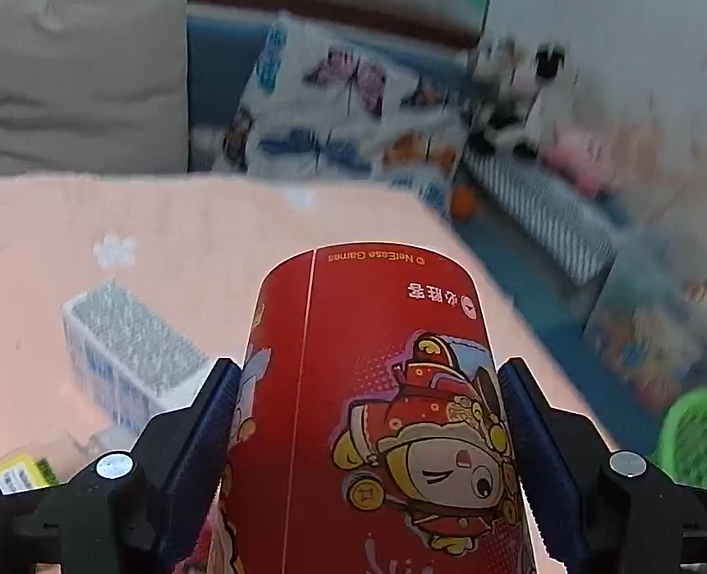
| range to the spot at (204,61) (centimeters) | 105.4 |
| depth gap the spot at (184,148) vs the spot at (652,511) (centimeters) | 102.2 |
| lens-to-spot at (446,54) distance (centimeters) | 156.4 |
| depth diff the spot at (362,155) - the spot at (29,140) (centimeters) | 27.8 |
